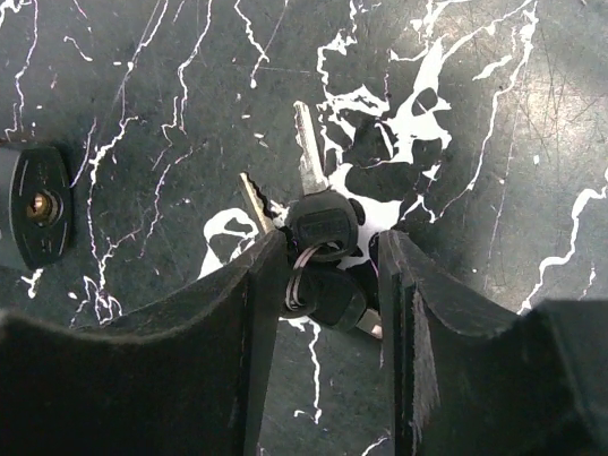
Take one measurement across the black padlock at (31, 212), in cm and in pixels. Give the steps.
Real size ≈ 4.6 cm
Edge pixels: (31, 144), (31, 269)
Apparent size = 269 - 144 = 125 px
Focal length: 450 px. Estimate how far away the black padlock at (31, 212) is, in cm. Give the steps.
Depth = focal length * real size / apparent size = 450 * 4.6 / 125 = 16.6 cm
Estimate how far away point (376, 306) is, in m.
0.160
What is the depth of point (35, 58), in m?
0.166
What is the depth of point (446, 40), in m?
0.136
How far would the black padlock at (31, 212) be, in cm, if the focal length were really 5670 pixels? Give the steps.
Depth = focal length * real size / apparent size = 5670 * 4.6 / 125 = 208.7 cm
